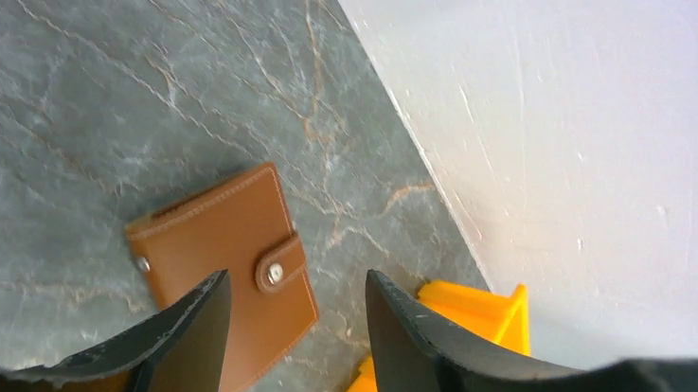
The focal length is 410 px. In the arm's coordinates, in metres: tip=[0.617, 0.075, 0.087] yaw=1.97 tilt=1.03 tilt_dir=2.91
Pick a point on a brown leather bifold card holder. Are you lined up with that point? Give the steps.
Brown leather bifold card holder: pixel (224, 229)
Where the gripper would land if lowered straight down: (213, 258)
Gap right in the image ≈ 0.005 m
Gap up in the image ≈ 0.013 m
Image right, in the arm's axes = (cos(yaw), sin(yaw)) = (cos(1.97), sin(1.97)) = (-0.389, 0.921)
Image up, in the arm's axes = (-sin(yaw), cos(yaw)) = (-0.921, -0.389)
Move = gap right × image right + gap up × image up = 0.005 × (-0.389, 0.921) + 0.013 × (-0.921, -0.389) = (-0.014, 0.000) m
Target = tip + move = (0.617, 0.075) + (-0.014, 0.000) = (0.603, 0.075) m
Distance to move = √((-0.014)² + 0.000²) = 0.014 m
Lined up (within 0.02 m)? 0.014 < 0.02, so yes
